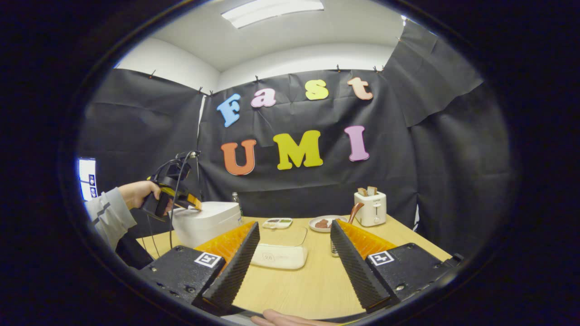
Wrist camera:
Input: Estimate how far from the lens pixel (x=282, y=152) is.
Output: 1.117 metres or so.
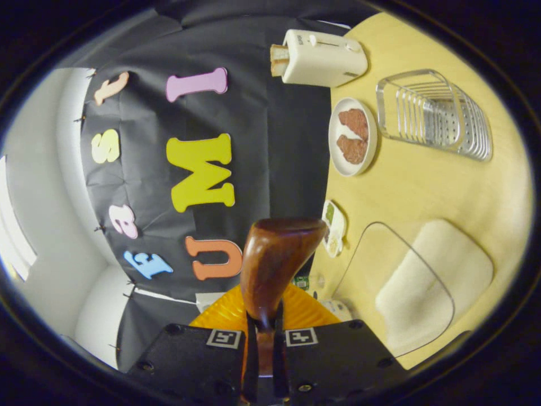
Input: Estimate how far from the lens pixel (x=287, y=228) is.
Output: 0.073 metres or so.
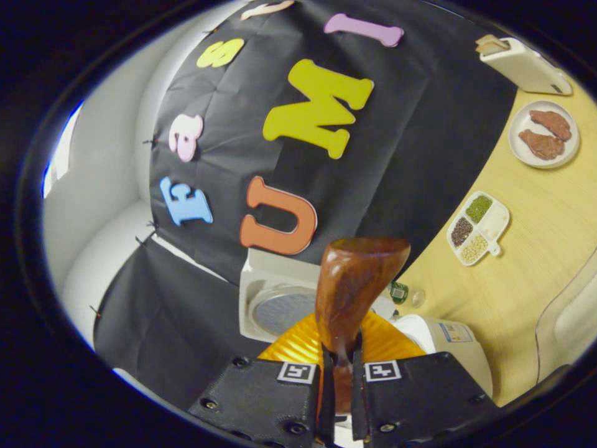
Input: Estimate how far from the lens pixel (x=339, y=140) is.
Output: 0.594 metres or so.
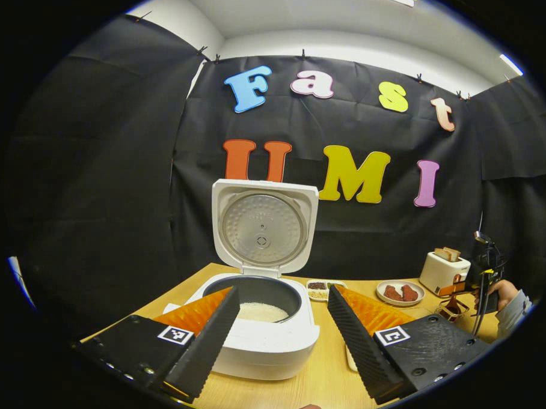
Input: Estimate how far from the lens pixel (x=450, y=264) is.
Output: 0.412 metres or so.
